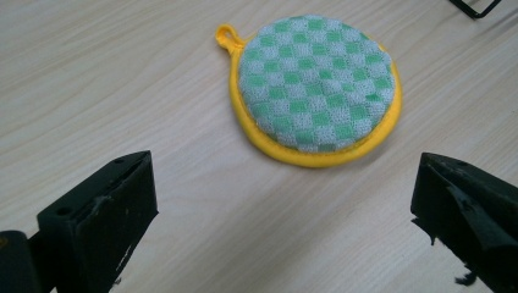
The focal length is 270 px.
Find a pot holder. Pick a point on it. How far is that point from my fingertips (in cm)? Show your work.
Where the fingertips would meet: at (281, 164), depth: about 11.4 cm
Pot holder: at (314, 88), depth: about 17.6 cm
Forward = object depth - fingertip depth = 17.6 - 11.4 = 6.2 cm
Right of the fingertips: about 2.7 cm
Down from the fingertips: about -4.6 cm
Straight-line distance = sqrt(forward^2 + right^2 + down^2) = sqrt(6.2^2 + 2.7^2 + (-4.6)^2) = 8.2 cm
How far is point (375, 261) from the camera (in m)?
0.168
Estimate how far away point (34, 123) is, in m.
0.198
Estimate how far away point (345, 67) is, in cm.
18.2
